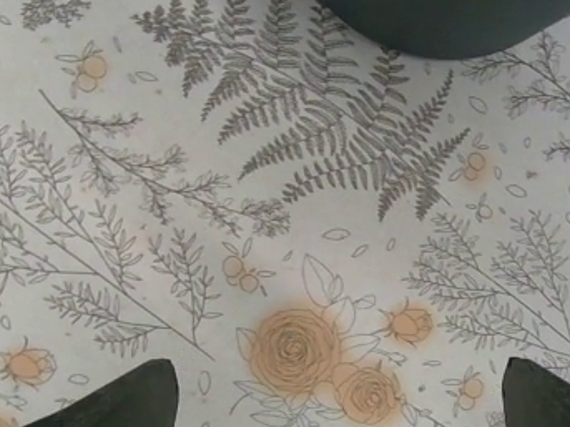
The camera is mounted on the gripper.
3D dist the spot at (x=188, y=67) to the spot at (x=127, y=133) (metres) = 0.040
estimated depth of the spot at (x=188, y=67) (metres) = 0.304
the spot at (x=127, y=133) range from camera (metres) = 0.300
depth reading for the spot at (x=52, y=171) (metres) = 0.297
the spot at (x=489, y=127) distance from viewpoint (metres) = 0.312
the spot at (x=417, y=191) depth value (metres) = 0.308
